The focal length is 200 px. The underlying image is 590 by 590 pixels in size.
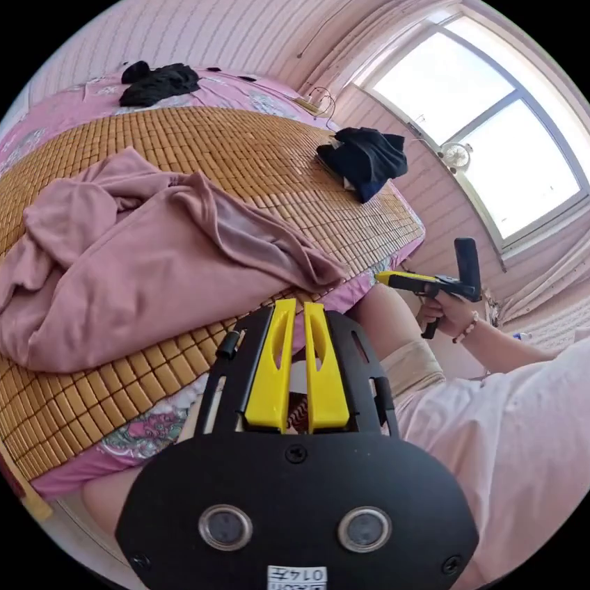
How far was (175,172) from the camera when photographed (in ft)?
1.183

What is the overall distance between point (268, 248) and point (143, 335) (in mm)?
255

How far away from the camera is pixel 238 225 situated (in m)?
0.366

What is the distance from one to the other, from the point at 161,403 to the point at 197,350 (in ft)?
0.303

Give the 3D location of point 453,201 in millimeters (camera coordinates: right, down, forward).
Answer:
(1426, -862, 1296)

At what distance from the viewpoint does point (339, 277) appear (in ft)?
1.397

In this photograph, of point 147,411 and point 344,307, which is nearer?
point 147,411

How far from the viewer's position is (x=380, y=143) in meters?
0.611

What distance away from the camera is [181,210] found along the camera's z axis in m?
0.305

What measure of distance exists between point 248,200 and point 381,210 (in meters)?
0.649

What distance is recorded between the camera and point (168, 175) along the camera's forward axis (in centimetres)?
32.0

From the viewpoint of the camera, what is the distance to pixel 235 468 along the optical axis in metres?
0.040

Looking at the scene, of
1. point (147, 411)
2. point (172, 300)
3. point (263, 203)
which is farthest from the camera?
point (263, 203)

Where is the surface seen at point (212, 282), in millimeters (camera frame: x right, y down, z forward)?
(-132, -21, 298)

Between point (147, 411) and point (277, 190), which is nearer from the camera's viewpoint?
point (147, 411)

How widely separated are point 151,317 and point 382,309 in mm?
484

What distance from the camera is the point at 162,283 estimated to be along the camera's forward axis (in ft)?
0.833

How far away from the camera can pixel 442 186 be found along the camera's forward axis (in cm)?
131.5

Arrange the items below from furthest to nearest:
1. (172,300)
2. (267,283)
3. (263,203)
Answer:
(263,203) > (267,283) > (172,300)

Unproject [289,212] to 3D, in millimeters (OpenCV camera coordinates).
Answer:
(-17, -213, 484)

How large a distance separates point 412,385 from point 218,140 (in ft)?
2.670

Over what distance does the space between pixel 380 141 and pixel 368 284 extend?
2.012 feet
